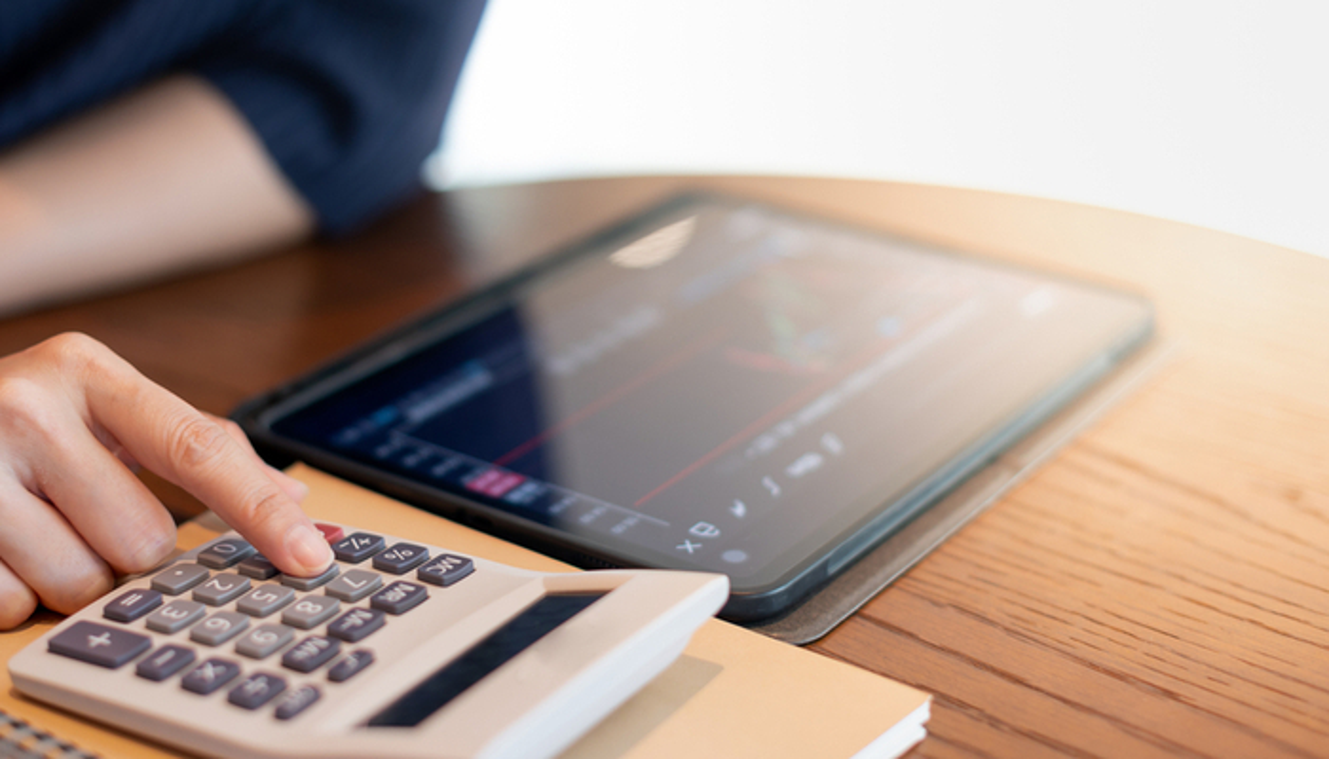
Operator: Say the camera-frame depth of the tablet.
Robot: Somewhere near 53.1 cm.
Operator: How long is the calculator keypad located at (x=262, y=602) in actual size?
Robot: I make the calculator keypad located at (x=262, y=602) about 10.0 cm.
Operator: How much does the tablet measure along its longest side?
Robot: It's about 28.0 cm long.
